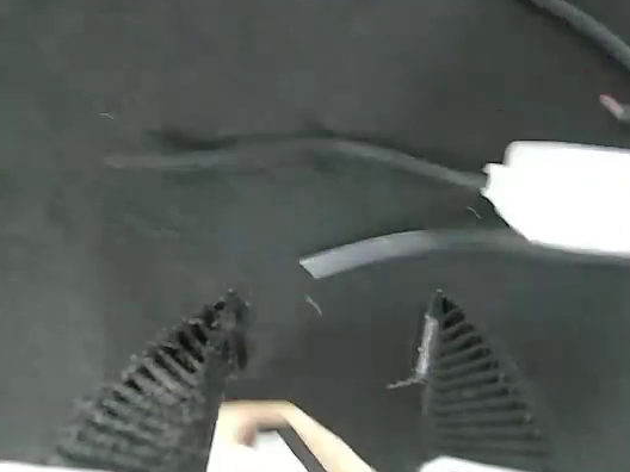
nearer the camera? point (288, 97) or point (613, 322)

point (288, 97)

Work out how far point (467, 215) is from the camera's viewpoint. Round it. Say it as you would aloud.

twenty centimetres

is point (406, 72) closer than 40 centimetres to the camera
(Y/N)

Y

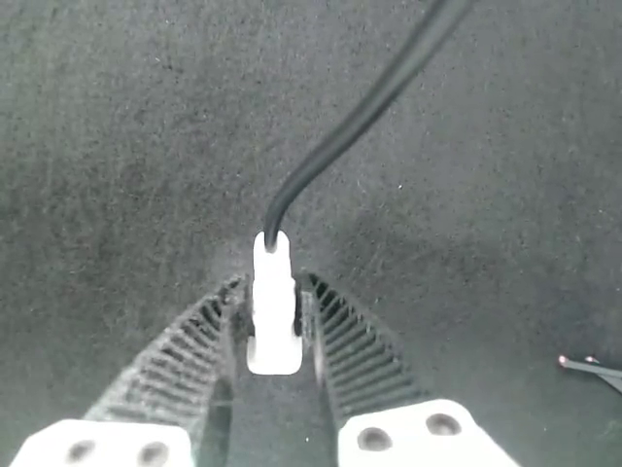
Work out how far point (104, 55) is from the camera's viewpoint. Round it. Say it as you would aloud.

sixteen centimetres

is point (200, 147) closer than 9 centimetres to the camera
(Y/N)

N

